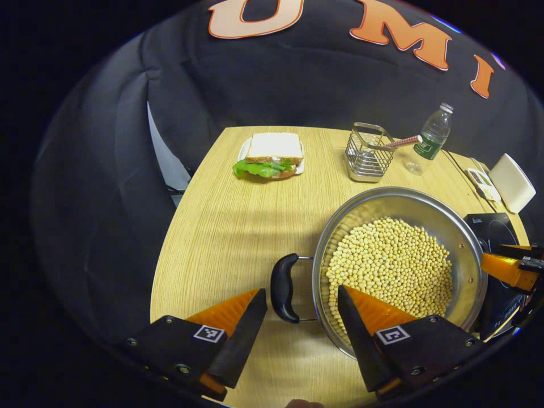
So how far away from us is pixel (x=220, y=257) in this picture?
Answer: Its depth is about 22.9 cm.
How far does the camera sit from the table @ (x=220, y=226)?
Answer: It's roughly 26.1 cm from the lens.
Which of pixel (x=224, y=219) and pixel (x=414, y=107) is the camera farther from?
Answer: Farther: pixel (x=414, y=107)
Please tell me the depth of pixel (x=371, y=319) as seen from the camera.
Answer: Maybe 7.4 cm.
How far back from the lens is pixel (x=305, y=237)?
Answer: 24.3 cm from the camera.
Estimate the real-world distance between the table @ (x=220, y=226) and pixel (x=305, y=237).
Answer: ~12.6 cm
i need the depth for pixel (x=438, y=249)
Answer: It's roughly 18.2 cm from the lens.
